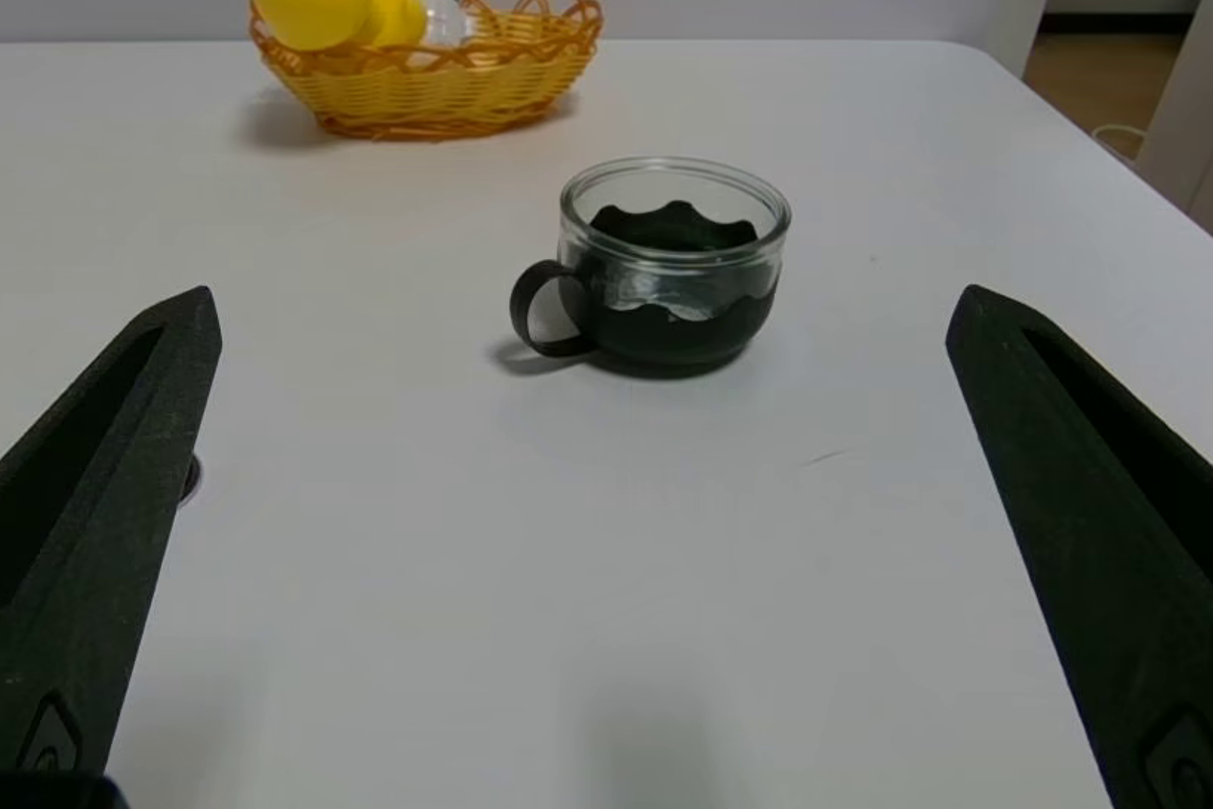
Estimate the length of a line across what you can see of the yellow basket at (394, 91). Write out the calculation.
Actual size ≈ 15.8 cm
Edge pixels: (286, 85), (596, 40)
Apparent size = √((596 - 286)² + (85 - 40)²) = 313 px
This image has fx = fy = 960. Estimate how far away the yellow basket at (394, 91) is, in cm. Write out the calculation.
Distance from the camera = focal length · actual size / apparent size = 960 · 15.8 / 313 = 48.5 cm
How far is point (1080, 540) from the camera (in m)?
0.089
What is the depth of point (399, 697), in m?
0.230
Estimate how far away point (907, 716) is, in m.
0.223
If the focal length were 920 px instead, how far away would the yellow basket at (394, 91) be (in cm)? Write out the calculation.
Distance from the camera = focal length · actual size / apparent size = 920 · 15.8 / 313 = 46.4 cm
